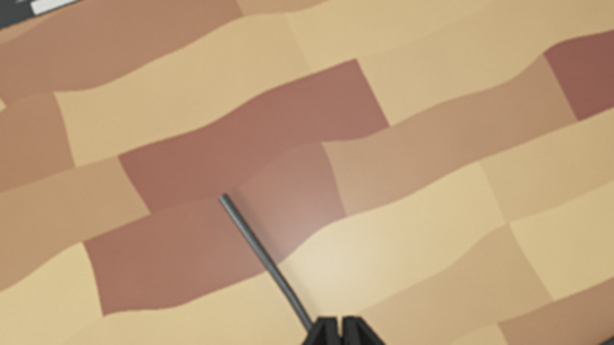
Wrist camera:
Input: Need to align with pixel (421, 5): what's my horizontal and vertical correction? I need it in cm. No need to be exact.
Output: right 5; up 6
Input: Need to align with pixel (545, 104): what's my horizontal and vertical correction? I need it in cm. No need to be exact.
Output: right 11; up 2
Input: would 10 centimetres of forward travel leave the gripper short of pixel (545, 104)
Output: yep
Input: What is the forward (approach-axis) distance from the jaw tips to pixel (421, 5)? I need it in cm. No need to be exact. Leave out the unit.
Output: 16
